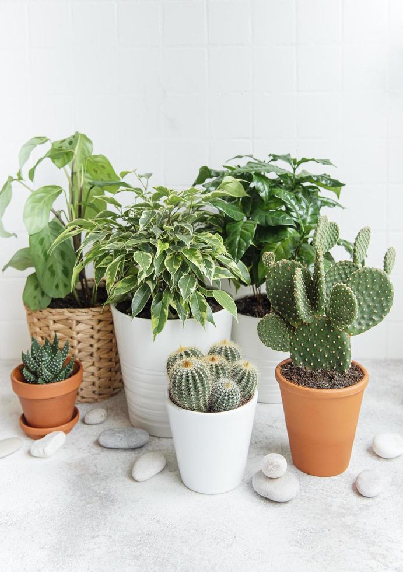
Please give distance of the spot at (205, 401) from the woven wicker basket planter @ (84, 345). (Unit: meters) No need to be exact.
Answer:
Around 0.28 m
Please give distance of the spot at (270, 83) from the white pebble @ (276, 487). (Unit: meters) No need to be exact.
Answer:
Around 0.64 m
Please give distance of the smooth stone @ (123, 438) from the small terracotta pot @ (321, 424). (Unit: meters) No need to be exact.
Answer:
Around 0.27 m
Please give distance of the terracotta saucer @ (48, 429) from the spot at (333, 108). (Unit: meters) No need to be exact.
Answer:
Around 0.66 m
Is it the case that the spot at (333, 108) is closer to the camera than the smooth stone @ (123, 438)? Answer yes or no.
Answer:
No
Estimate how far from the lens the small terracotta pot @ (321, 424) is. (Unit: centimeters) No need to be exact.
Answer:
Around 100 cm
